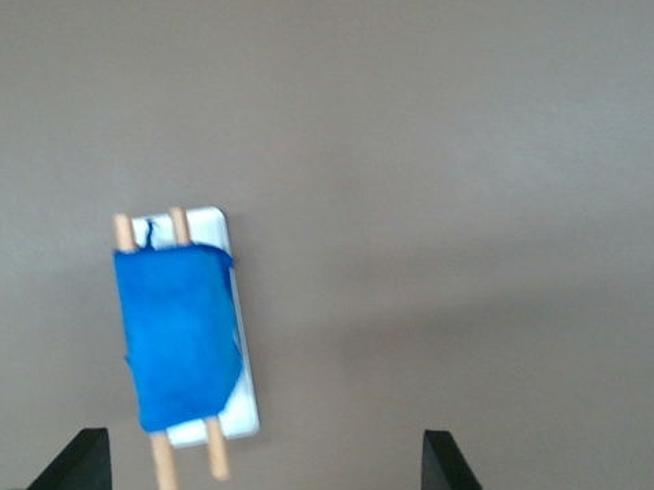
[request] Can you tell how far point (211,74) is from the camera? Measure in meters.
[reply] Close to 0.56 meters.
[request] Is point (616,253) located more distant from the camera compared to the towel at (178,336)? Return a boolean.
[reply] true
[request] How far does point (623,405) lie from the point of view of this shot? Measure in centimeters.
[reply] 61 centimeters, roughly.
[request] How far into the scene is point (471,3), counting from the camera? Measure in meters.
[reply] Maybe 0.58 meters.
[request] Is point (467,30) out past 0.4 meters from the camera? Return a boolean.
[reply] true
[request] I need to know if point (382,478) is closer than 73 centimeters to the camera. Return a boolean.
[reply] true
